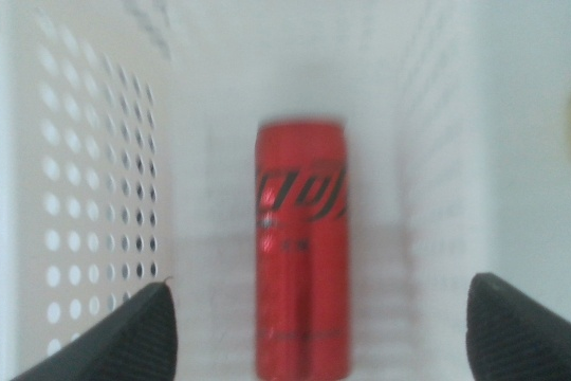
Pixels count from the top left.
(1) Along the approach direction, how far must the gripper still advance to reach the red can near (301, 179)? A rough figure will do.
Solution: It's 13 centimetres.
